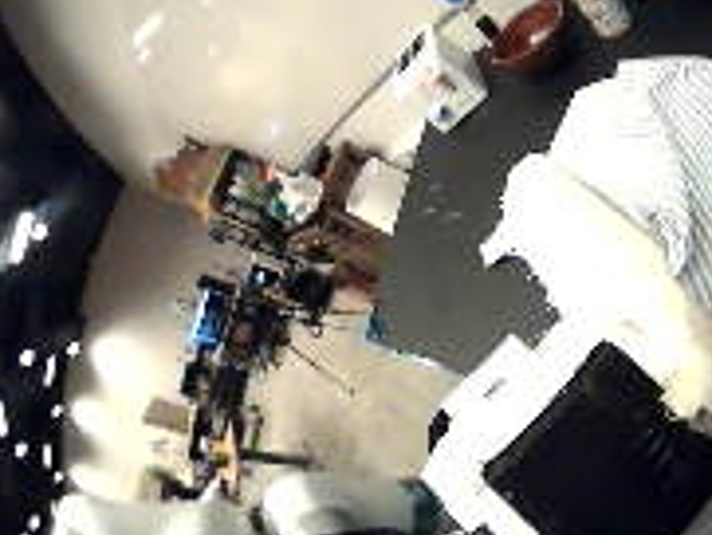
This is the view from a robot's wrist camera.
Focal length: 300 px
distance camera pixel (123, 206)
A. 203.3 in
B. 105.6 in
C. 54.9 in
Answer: A.
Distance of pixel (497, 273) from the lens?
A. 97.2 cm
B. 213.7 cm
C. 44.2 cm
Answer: C.
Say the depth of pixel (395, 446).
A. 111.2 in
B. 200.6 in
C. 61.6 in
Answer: C.
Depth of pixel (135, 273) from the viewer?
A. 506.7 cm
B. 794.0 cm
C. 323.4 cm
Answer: A.
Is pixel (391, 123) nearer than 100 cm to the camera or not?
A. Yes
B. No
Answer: B.
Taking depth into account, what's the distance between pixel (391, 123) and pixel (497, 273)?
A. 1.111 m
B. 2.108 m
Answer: A.
